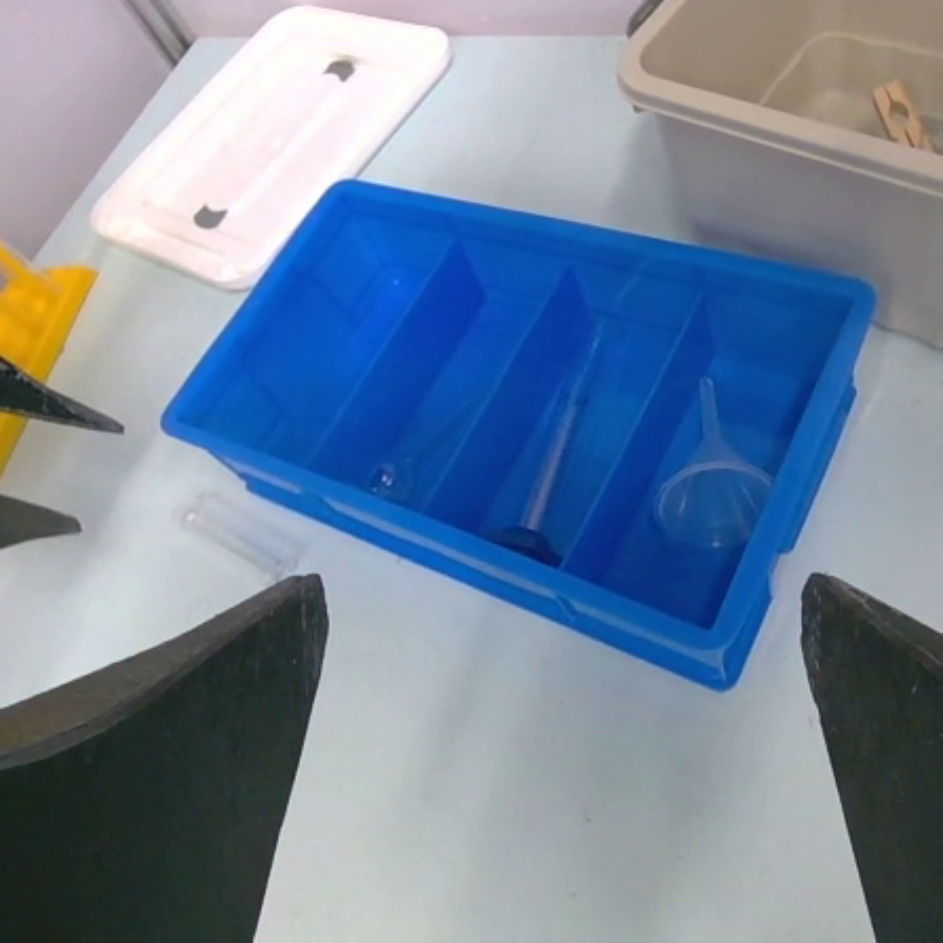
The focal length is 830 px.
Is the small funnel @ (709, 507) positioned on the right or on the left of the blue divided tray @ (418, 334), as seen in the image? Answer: Right.
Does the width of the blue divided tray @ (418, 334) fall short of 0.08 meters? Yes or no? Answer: No.
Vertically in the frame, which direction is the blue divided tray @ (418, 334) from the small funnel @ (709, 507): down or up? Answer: Up.
